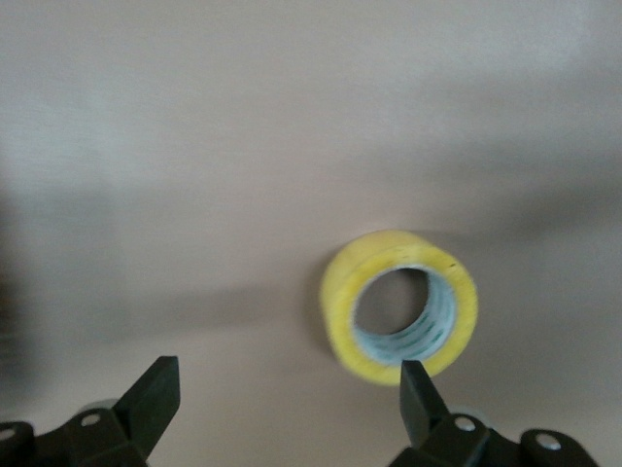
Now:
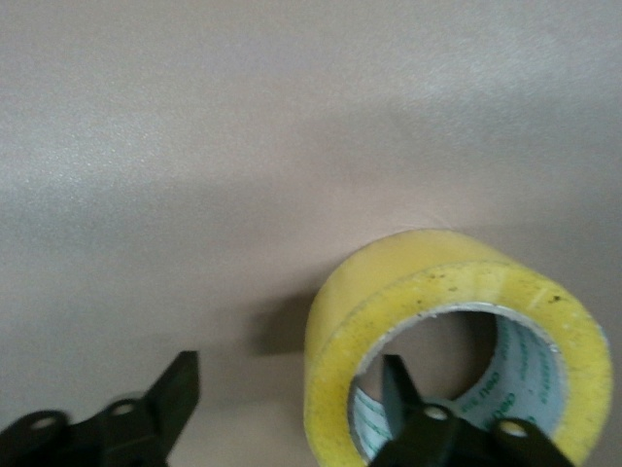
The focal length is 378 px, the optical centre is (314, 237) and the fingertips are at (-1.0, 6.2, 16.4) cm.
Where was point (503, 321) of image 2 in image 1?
[429, 276]
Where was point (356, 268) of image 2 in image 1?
[356, 246]
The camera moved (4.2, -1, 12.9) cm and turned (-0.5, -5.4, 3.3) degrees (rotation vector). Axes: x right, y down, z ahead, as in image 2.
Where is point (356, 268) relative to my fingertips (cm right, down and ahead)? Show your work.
Match in image 1: (356, 246)
Lens distortion: small
With the camera's turn undone = (356, 246) rotated by (0.5, 5.4, -3.3) degrees = (393, 239)
Shift in x = 393 − 356 = 37 px
Pixels from centre = 393 − 314 = 79 px
Depth = (focal length × move right − pixels from centre × move ahead) ÷ shift = (378 × 4.2 − 79 × 12.9) ÷ 37 = (1587.6 − 1019.1) ÷ 37 = 568.5 ÷ 37 = 15.4 cm
Right of the camera = (x − centre x) × depth ÷ focal length = (356 − 314) × 15.4 ÷ 378 = 1.7 cm
Down from the camera = (y − centre y) × depth ÷ focal length = (268 − 237) × 15.4 ÷ 378 = 1.3 cm
From the fingertips = (right, down, depth) − fingertips = (1.7, 1.3, 15.4) − (-1.0, 6.2, 16.4) = (2.7, -4.9, -1.0) cm
If I closed now, would that point be between the fingertips? no
